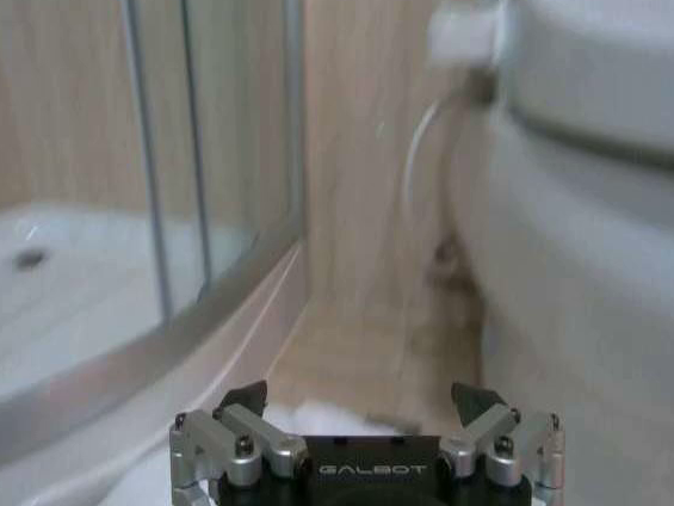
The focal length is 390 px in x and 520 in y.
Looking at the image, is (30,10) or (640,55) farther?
(30,10)

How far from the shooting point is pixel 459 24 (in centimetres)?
37.8

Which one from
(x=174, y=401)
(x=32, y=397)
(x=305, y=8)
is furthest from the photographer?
(x=305, y=8)

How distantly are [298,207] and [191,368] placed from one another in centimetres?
41.0

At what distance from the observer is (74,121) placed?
3.216 feet

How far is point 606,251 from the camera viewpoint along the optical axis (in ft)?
0.875

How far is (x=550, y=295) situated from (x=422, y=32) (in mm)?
551

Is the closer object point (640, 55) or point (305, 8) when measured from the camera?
point (640, 55)

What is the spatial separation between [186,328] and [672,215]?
0.531 m

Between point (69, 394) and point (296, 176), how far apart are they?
0.552m

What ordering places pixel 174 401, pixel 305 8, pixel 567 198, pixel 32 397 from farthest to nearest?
pixel 305 8 > pixel 174 401 > pixel 32 397 > pixel 567 198

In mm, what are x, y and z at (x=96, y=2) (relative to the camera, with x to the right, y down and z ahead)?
(-543, -423, 891)

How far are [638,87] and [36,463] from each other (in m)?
0.593

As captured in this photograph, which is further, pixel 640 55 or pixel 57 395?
pixel 57 395

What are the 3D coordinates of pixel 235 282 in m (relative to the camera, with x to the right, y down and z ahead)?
(-0.165, 0.037, 0.643)

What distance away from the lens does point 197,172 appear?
55.8 cm

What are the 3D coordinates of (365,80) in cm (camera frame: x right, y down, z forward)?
(6.1, -26.3, 79.8)

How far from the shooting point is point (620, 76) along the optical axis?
242 millimetres

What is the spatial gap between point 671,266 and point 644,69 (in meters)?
0.090

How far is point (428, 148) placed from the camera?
79.8 centimetres

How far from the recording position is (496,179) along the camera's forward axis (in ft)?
1.198

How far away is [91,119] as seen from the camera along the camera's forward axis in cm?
96.7

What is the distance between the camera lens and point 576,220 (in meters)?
0.288
